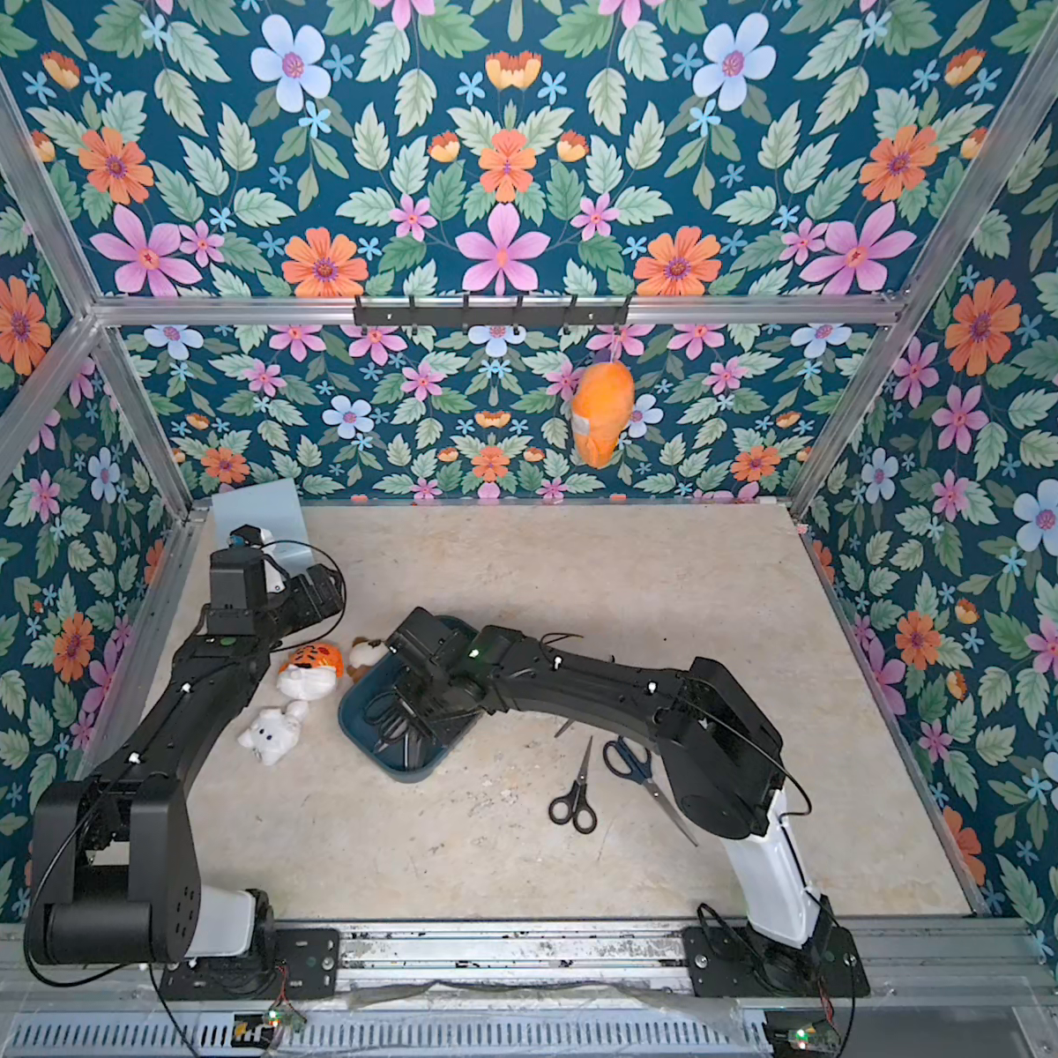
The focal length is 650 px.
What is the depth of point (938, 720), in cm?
92.0
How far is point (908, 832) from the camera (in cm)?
85.4
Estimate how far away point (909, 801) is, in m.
0.885
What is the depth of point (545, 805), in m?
0.870
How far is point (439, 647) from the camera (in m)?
0.712
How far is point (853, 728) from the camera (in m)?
0.943
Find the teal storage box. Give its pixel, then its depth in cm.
(366, 689), 91.9 cm
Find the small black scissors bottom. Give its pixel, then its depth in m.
(576, 808), 0.866 m
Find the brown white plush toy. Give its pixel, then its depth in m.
(366, 654), 0.989 m
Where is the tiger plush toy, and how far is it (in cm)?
(313, 671), 94.0 cm
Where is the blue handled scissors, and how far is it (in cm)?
(631, 756), 90.8 cm
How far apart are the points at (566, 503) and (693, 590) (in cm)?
29.0
